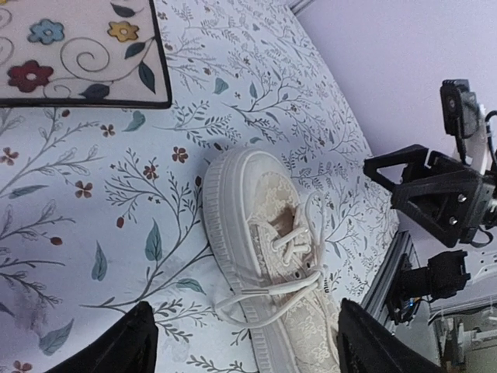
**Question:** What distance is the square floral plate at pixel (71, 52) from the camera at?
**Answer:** 17.6 centimeters

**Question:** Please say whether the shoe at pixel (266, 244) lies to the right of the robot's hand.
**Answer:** Yes

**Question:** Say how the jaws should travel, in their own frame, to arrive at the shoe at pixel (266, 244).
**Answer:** 1.5 centimeters to the right, 3.9 centimeters down, 9.5 centimeters forward

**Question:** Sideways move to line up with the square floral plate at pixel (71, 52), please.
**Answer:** 15.1 centimeters to the left

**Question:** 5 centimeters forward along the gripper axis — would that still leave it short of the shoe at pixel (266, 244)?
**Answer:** Yes

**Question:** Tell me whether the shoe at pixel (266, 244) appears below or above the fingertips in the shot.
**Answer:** Above

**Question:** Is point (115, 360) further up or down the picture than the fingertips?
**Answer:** Down

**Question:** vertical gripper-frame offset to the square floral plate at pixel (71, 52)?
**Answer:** 11.3 centimeters up

